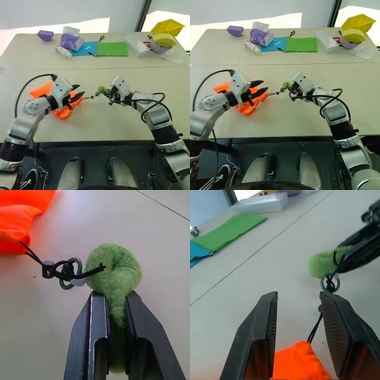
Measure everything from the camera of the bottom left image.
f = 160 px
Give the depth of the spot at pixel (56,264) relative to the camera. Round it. 10 cm, roughly.
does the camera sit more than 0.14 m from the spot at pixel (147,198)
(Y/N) Y
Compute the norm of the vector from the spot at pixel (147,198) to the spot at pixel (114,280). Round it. Somewhere around 24 cm.
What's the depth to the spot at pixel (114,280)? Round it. Close to 8 cm.
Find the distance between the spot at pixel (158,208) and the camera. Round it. Roughly 24 cm.
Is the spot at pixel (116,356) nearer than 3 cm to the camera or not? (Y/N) N
